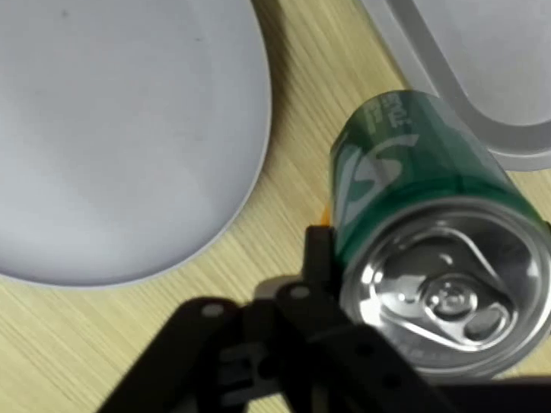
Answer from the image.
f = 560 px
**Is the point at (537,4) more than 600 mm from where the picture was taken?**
No

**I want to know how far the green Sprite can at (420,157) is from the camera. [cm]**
15.0 cm

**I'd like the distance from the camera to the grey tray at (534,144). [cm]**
28.1 cm

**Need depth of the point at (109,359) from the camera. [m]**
0.419 m

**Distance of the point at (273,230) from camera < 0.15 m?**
No

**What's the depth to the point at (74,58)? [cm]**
30.4 cm

